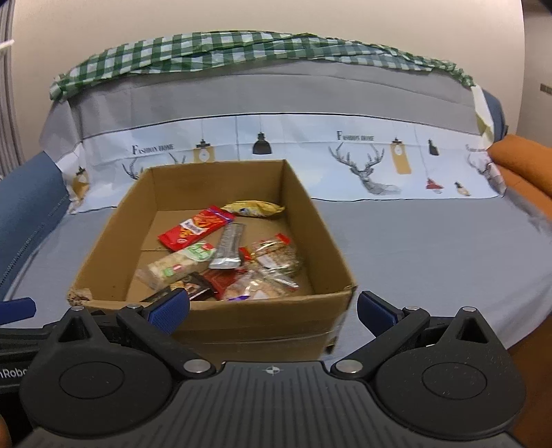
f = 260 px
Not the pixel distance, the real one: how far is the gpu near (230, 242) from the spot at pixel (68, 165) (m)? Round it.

no gpu in view

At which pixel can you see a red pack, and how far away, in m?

(196, 232), 0.43m

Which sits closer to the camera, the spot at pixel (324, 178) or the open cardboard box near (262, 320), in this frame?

the open cardboard box near (262, 320)

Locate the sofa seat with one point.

(431, 248)

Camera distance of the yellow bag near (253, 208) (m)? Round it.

0.48m

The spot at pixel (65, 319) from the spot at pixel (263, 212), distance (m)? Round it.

0.42m

